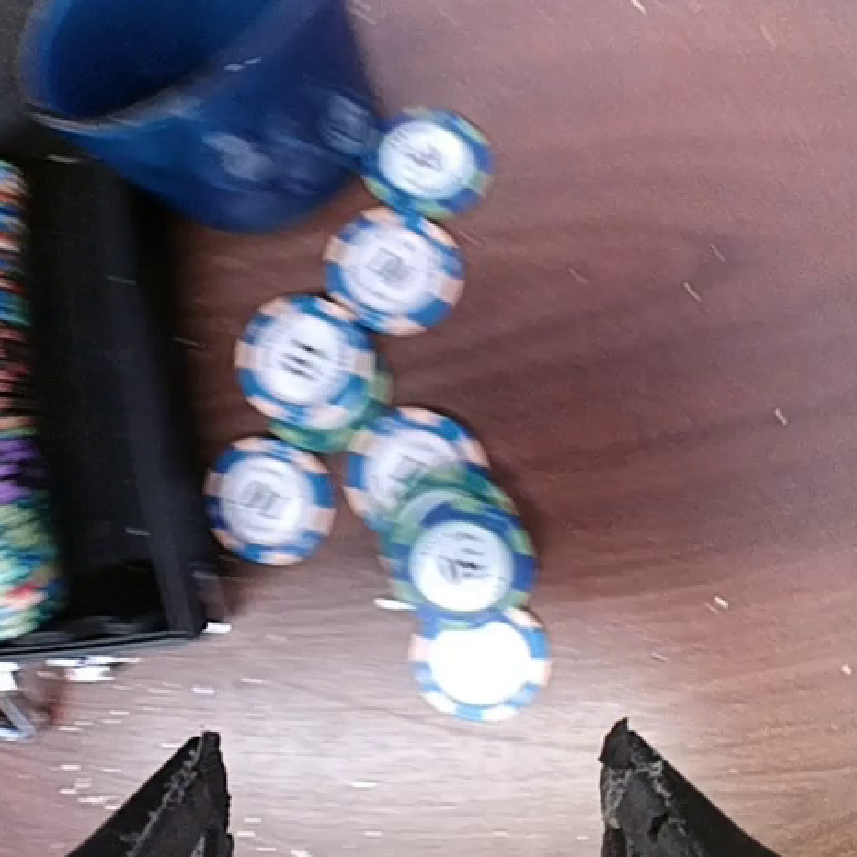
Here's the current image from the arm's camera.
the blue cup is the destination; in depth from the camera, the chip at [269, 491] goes closer
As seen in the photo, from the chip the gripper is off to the right.
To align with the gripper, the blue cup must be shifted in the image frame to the right.
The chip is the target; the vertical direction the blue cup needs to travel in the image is down.
